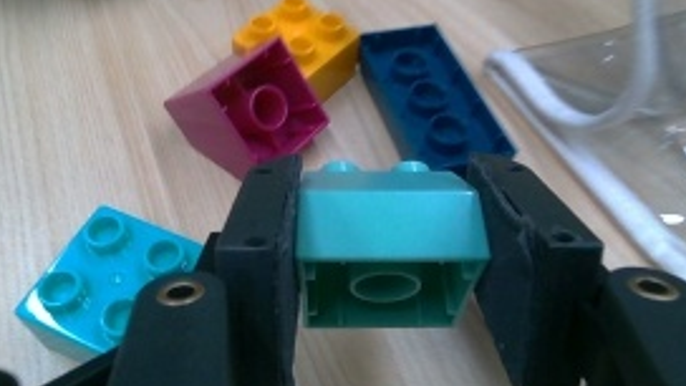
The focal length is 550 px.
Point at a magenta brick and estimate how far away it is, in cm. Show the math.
Position in the image: (245, 112)
Endpoints: (195, 146), (303, 80)
Apparent size = sqrt((303 - 195)^2 + (146 - 80)^2) = 127 px
Actual size: about 3.9 cm
Distance = focal length * actual size / apparent size = 550 * 3.9 / 127 = 16.9 cm
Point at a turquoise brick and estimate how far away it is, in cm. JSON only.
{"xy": [389, 225], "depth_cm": 8.2}
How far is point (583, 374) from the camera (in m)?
0.073
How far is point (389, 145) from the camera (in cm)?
18.2
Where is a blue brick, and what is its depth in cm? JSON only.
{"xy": [442, 127], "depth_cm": 17.6}
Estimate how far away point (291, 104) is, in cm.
17.4
